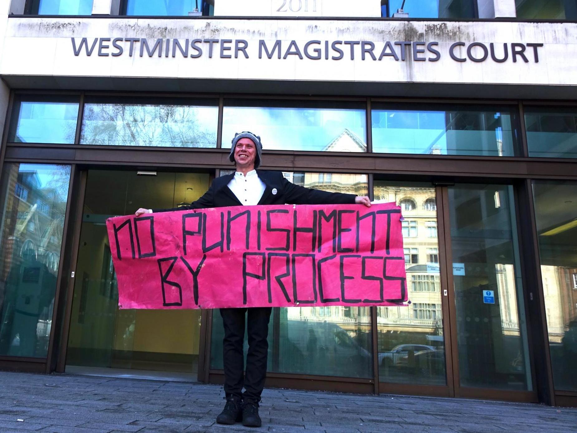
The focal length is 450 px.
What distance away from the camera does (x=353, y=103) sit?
6.68 meters

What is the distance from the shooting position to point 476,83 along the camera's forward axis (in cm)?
621

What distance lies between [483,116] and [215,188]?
4.47m

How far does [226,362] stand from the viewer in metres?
3.45

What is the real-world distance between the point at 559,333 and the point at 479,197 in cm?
205

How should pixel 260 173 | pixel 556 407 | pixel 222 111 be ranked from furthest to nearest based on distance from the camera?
pixel 222 111, pixel 556 407, pixel 260 173

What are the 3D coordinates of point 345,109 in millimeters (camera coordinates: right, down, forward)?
(840, -1582, 6684)

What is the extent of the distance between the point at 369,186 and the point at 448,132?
1427mm

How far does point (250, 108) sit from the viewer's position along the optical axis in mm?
6699

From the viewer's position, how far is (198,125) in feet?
21.7

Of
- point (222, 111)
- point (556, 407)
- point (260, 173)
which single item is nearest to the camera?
point (260, 173)

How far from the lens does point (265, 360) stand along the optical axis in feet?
11.5

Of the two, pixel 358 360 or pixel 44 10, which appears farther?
pixel 44 10

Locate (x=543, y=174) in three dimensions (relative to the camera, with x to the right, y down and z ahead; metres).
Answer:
(3.50, -0.58, 6.22)

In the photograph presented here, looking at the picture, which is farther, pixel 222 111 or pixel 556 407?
pixel 222 111

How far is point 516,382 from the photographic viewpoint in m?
5.91

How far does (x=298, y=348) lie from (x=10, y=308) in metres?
3.93

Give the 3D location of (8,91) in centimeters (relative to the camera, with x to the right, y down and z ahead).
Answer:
(-415, -184, 672)

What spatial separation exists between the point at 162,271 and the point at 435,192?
4091mm

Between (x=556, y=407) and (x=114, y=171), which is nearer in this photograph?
(x=556, y=407)

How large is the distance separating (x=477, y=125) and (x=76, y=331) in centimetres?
728

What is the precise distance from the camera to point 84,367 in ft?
25.0

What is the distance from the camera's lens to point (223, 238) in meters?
4.14
